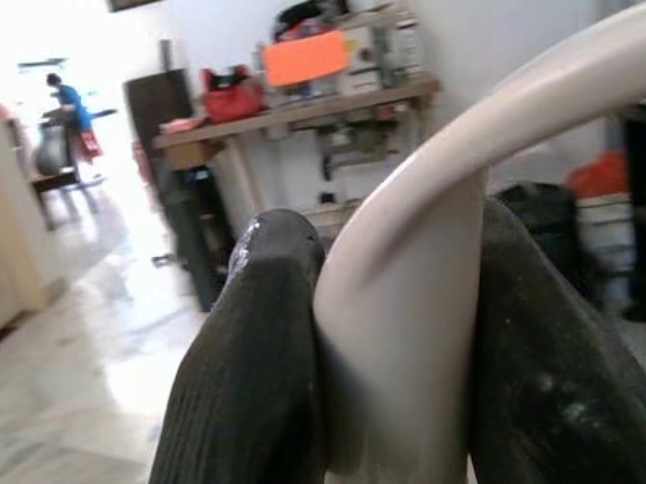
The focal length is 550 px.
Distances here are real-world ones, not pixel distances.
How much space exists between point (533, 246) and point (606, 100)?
21 mm

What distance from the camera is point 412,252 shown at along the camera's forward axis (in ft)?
0.19

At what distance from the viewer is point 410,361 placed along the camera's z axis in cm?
6.4

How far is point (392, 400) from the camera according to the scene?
0.220ft

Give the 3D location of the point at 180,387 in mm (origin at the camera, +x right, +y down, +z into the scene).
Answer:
(-16, 17, 63)

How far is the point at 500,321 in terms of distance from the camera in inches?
2.54

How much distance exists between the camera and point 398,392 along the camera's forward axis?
66mm

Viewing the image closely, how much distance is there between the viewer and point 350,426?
0.07 m

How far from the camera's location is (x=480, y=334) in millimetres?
67

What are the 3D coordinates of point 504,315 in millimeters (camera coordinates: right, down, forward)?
(21, 9, 65)

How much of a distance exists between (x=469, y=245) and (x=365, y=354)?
18 mm

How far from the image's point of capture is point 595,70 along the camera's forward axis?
0.202 ft
